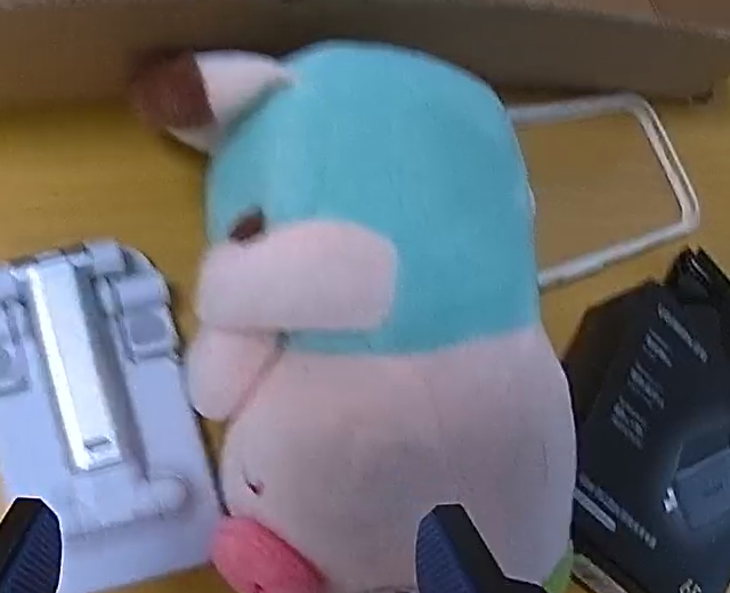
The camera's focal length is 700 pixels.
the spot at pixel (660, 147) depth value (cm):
32
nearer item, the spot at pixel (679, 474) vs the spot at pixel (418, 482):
spot at pixel (418, 482)
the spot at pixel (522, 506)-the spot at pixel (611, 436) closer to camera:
spot at pixel (522, 506)
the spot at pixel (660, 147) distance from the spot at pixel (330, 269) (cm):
25
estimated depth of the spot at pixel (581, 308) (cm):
28
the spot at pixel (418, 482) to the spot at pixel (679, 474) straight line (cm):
11
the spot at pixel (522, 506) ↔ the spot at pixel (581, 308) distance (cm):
14
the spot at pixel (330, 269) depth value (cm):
14
